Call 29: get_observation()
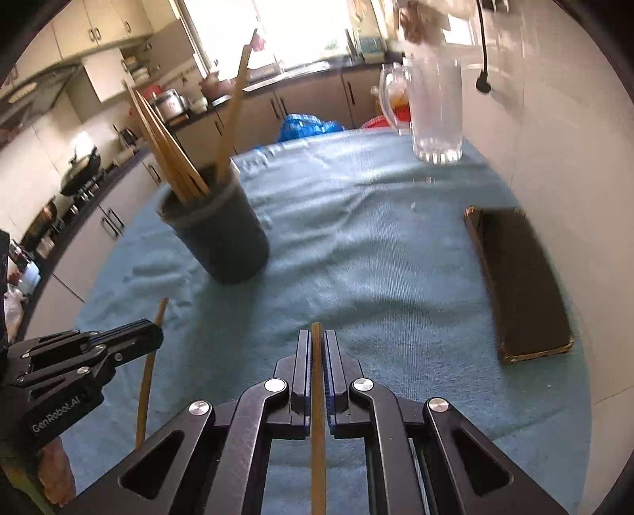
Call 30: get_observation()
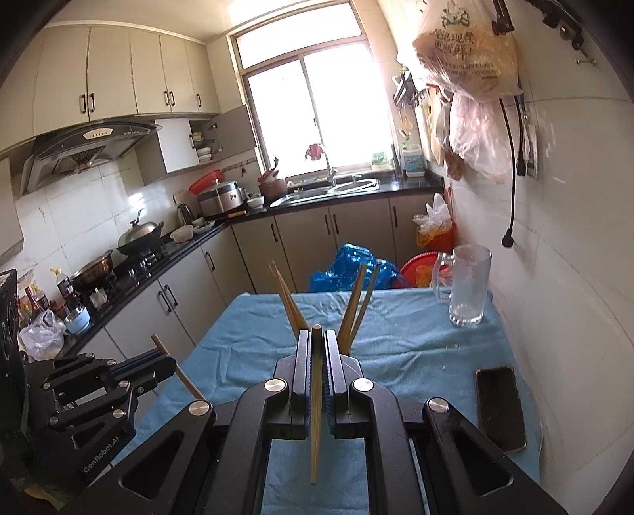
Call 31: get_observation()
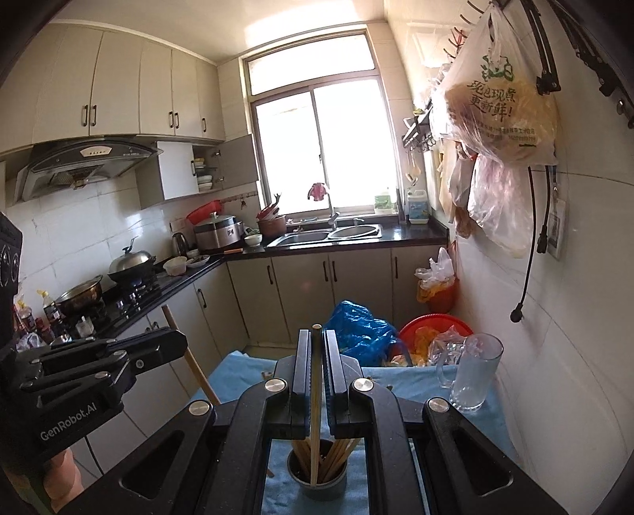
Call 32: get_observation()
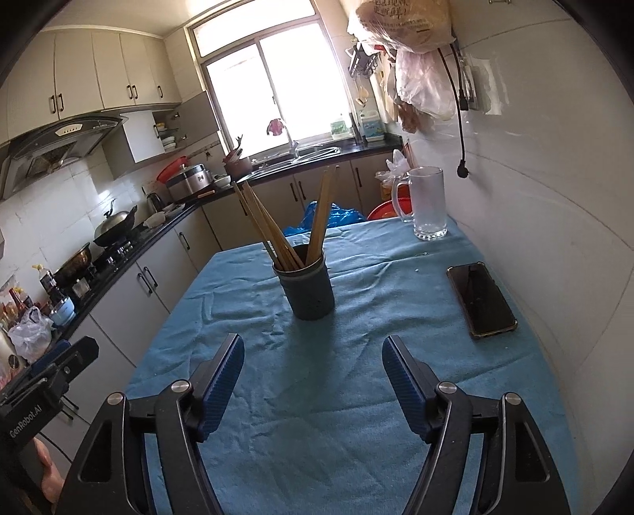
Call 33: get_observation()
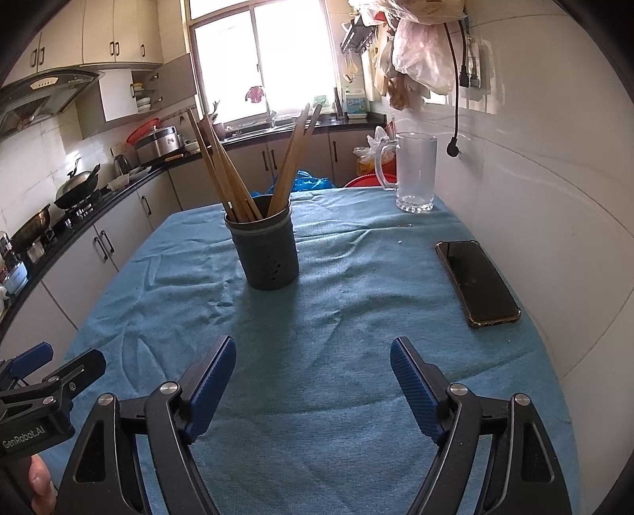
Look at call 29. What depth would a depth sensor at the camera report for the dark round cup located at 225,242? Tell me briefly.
The depth is 0.200 m.
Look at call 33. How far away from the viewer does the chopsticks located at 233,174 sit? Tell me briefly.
The camera is 0.279 m from the chopsticks located at 233,174.
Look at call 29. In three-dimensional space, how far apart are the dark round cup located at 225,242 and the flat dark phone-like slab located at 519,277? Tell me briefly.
Close to 0.259 m.
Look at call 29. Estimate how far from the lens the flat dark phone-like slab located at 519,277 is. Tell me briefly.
It's about 0.152 m away.
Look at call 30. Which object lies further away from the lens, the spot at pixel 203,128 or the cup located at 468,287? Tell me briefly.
I'd go with the spot at pixel 203,128.
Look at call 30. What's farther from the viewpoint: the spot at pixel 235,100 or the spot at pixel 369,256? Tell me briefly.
The spot at pixel 235,100 is further.
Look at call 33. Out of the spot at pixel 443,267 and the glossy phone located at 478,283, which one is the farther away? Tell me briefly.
The spot at pixel 443,267 is the more distant one.
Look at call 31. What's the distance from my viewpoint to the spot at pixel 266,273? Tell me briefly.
The camera is 1.579 m from the spot at pixel 266,273.
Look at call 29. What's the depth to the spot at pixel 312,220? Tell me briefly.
I'd estimate 0.268 m.
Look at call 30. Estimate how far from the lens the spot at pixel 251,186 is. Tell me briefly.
Roughly 2.036 m.
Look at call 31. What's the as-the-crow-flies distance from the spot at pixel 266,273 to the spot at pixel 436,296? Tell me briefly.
Around 1.038 m, point to point.
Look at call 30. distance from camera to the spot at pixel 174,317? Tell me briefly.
Depth: 1.133 m.
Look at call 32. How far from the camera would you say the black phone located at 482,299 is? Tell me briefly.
The black phone located at 482,299 sits about 0.308 m away.
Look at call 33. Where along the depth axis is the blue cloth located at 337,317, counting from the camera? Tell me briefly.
0.268 m or so.
